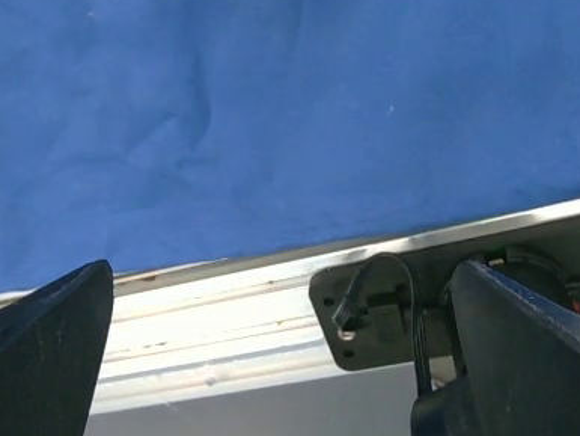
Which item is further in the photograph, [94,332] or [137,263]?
[137,263]

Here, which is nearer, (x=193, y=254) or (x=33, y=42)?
(x=33, y=42)

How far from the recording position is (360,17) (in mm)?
256

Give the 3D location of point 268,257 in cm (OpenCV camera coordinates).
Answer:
(-1.2, 2.2, 33.1)

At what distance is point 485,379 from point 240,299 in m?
0.232

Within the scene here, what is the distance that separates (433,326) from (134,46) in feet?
0.688

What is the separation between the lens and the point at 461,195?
295 millimetres

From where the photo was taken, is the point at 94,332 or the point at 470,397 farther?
the point at 470,397

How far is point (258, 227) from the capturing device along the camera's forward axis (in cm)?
32.0

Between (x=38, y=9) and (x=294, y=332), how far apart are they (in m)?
0.220

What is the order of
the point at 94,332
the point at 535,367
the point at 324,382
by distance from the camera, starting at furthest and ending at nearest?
the point at 324,382, the point at 94,332, the point at 535,367

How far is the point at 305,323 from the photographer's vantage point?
352 mm

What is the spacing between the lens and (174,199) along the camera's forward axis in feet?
1.035

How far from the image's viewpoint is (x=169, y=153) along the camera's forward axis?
30.1cm

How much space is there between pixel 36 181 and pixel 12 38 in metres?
0.078

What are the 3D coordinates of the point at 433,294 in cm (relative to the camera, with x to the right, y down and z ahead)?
(7.6, 4.1, 31.6)

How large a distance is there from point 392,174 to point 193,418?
0.738 ft

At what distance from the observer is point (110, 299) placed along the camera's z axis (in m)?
0.149

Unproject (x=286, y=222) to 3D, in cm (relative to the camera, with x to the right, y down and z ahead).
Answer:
(-0.2, 0.2, 31.7)

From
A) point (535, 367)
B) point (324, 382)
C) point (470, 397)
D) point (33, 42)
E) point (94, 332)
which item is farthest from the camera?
point (324, 382)

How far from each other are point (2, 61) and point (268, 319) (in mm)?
199

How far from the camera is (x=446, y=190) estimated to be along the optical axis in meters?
0.294

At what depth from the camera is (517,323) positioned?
0.110m
